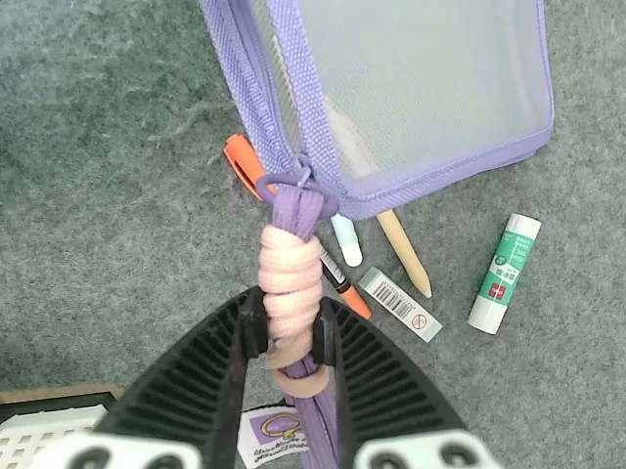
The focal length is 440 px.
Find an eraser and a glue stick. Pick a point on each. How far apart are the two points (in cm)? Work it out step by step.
Eraser: at (394, 302), depth ≈ 27.9 cm
Glue stick: at (503, 258), depth ≈ 29.5 cm
Offset across the image ≈ 8.0 cm
Depth offset = 29.5 − 27.9 = 1.6 cm
Distance = √(offset across the image² + depth offset²) = √(8.0² + 1.6²) = 8.2 cm
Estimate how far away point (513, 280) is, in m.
0.292
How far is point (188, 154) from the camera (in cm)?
25.4
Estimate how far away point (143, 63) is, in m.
0.242
